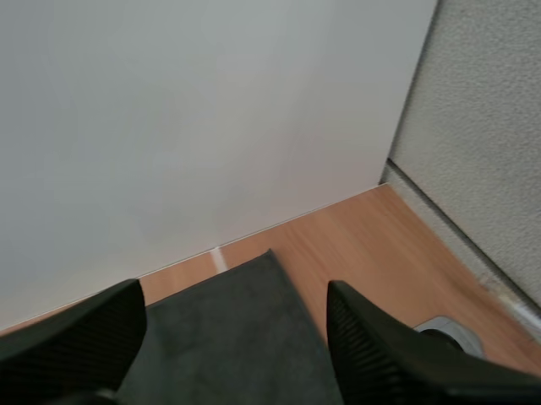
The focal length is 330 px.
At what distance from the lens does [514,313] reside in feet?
1.14

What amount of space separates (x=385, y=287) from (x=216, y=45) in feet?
1.00

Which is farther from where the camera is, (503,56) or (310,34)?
(503,56)

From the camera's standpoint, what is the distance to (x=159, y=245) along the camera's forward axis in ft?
1.18

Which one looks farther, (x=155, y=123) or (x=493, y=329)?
(x=493, y=329)

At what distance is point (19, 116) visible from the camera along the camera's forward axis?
0.653 feet

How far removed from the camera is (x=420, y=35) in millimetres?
306

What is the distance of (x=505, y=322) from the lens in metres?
0.35

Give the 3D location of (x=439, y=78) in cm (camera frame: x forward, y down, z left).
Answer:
(34.1, -13.4, -17.4)

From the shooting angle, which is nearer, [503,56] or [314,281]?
[503,56]

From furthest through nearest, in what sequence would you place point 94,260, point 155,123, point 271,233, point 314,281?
point 271,233 → point 314,281 → point 94,260 → point 155,123

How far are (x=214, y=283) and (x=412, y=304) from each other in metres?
0.23

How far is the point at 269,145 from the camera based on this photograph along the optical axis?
0.32m

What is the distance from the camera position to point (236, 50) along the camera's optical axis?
233 millimetres

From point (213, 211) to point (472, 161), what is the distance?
283mm

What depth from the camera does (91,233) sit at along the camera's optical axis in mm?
298

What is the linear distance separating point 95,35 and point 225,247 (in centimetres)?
27.5

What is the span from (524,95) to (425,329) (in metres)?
0.24

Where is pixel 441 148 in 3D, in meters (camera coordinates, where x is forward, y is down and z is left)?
(0.377, -0.067, -0.194)

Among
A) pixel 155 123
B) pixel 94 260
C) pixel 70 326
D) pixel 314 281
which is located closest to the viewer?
pixel 70 326

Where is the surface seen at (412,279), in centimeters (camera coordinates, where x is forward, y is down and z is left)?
(38.1, 8.7, -16.1)

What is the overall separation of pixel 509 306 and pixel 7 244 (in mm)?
487

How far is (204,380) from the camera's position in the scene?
320 mm
